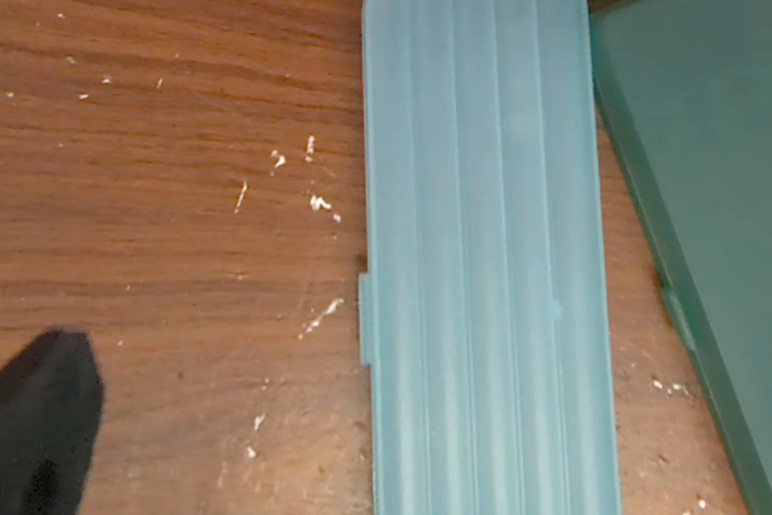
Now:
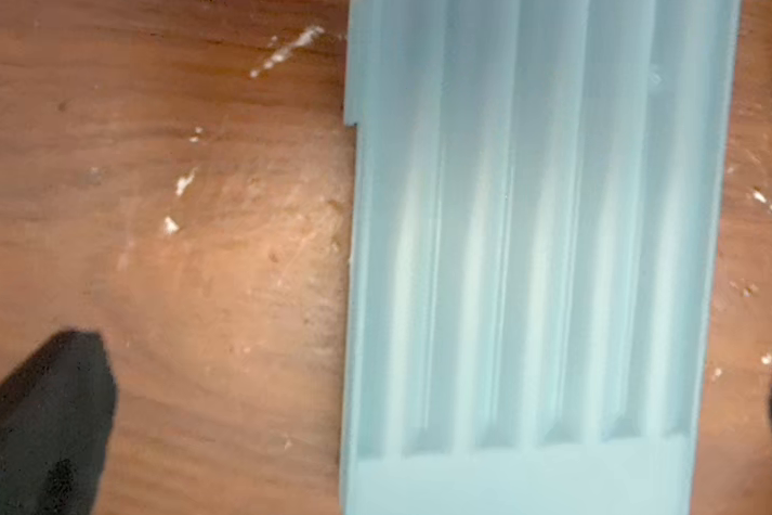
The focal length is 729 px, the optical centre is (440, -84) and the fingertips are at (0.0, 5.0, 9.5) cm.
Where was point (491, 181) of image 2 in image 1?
[458, 393]
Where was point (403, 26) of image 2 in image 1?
[392, 292]
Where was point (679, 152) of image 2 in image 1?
[580, 357]
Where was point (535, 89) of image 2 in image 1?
[479, 325]
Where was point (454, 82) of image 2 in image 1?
[427, 326]
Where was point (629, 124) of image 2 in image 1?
[543, 341]
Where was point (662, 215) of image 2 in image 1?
[577, 404]
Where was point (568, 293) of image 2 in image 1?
[520, 471]
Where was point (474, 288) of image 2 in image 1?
[456, 474]
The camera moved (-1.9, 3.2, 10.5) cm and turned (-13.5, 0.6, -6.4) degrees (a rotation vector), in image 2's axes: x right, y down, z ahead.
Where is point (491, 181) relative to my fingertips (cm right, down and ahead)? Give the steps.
In image 1: (458, 393)
Lens distortion: small, but non-square pixels can throw off triangulation
Depth by eye: about 14.3 cm
Right of the camera: about 1.0 cm
Down from the camera: about 4.8 cm
From the fingertips = (right, down, depth) - fingertips = (1.0, 4.8, 14.3) - (0.0, 5.0, 9.5) = (1.0, -0.2, 4.8) cm
Between the fingers? no
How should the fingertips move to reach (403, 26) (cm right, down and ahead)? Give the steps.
In image 1: (392, 292)
Lens distortion: small, but non-square pixels can throw off triangulation
Depth by eye: about 13.7 cm
Right of the camera: about -0.7 cm
Down from the camera: about 1.9 cm
From the fingertips = (right, down, depth) - fingertips = (-0.7, 1.9, 13.7) - (0.0, 5.0, 9.5) = (-0.7, -3.1, 4.2) cm
Between the fingers? no
